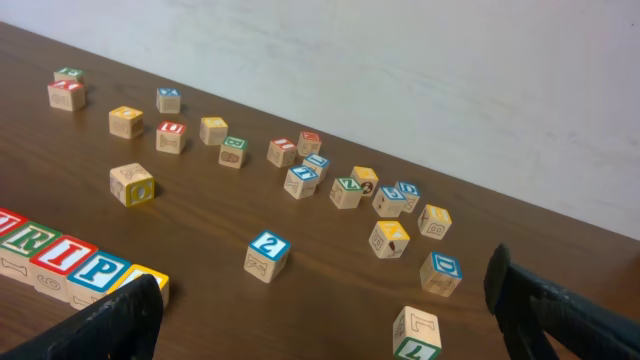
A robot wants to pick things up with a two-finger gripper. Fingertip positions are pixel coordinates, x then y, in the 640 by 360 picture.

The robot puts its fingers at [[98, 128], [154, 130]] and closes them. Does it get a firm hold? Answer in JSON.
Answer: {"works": true}

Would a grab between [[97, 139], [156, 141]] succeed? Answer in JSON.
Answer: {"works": false, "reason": "slips"}

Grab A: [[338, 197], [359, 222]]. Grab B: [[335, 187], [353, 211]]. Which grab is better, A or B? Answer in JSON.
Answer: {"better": "B", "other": "finger_hits_object"}

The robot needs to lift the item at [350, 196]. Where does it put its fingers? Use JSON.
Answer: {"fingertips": [[332, 207], [365, 202]]}

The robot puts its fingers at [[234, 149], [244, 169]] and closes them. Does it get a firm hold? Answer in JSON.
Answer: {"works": true}

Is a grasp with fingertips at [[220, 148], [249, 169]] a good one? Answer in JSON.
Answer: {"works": true}

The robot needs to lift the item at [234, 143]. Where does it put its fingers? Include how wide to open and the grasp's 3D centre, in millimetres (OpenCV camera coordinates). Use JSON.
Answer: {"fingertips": [[214, 153], [252, 163]], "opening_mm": 53, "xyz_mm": [-114, -27, 443]}

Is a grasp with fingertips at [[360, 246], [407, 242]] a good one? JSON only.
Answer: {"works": true}

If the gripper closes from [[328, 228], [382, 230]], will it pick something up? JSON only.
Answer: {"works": false, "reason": "slips"}

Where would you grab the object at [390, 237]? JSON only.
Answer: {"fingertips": [[368, 227], [403, 265]]}

